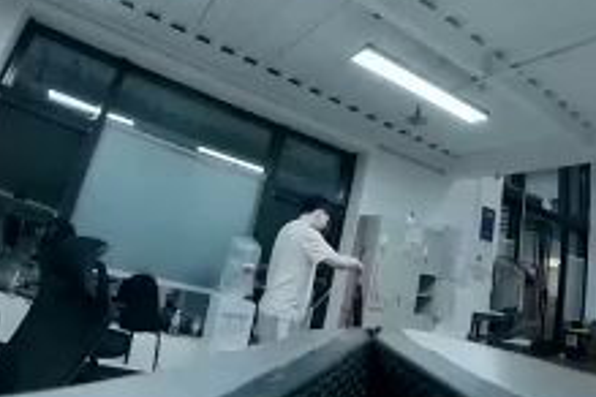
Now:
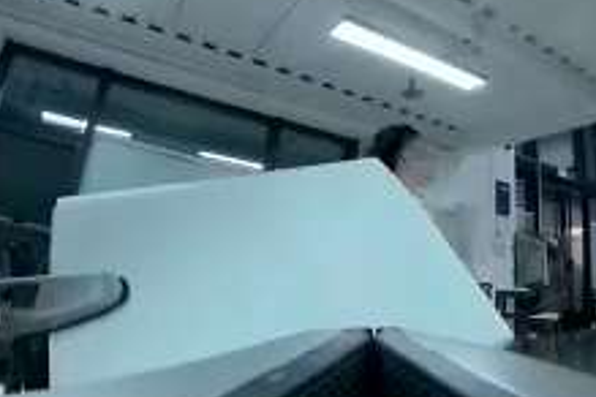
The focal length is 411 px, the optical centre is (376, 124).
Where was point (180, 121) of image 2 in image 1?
[187, 116]
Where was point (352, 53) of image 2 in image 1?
[365, 76]
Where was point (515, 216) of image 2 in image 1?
[497, 242]
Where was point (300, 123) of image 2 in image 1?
[304, 133]
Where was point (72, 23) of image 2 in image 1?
[97, 11]
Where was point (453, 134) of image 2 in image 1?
[447, 159]
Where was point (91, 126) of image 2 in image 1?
[103, 113]
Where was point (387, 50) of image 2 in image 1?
[400, 78]
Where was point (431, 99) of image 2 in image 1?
[433, 126]
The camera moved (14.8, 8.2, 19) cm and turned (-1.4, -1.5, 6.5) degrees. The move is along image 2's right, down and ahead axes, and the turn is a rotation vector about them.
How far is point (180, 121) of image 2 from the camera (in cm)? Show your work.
Match in image 1: (187, 116)
Lens distortion: too large to triangulate
Depth by eye: about 402.6 cm
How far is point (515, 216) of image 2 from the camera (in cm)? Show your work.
Match in image 1: (497, 242)
Lens distortion: small
Without the rotation = (497, 242) rotated by (1.4, 1.5, -6.5) degrees = (520, 217)
Disparity in x = 520 - 515 = 5 px, too small to triangulate
Depth by eye: about 558.2 cm
